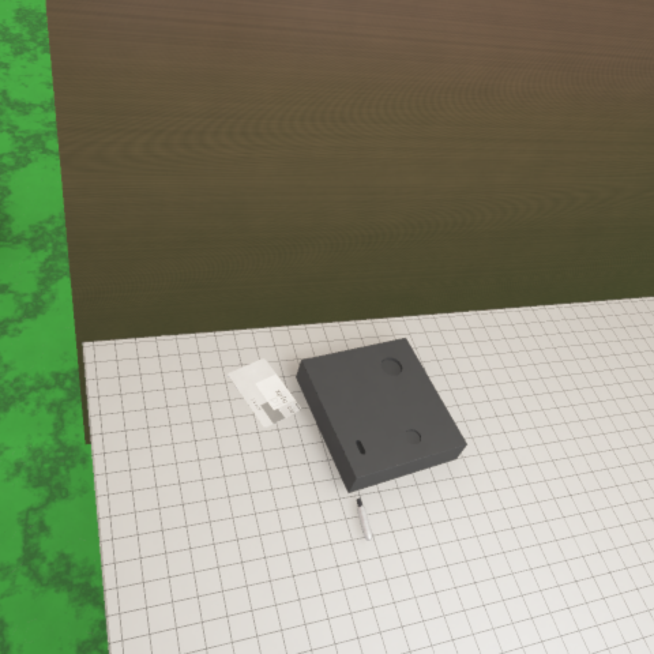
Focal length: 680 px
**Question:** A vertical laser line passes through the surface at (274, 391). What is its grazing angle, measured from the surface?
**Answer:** 90°.

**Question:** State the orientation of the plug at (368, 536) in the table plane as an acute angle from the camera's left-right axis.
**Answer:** 77°.

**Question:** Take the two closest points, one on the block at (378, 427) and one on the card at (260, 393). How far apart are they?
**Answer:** 1 centimetre.

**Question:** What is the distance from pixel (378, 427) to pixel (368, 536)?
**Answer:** 12 centimetres.

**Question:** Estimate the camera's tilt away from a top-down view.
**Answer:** 41°.

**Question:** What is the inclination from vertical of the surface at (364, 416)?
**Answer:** 90°.

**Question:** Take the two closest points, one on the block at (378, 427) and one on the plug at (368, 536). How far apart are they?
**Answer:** 1 centimetre.

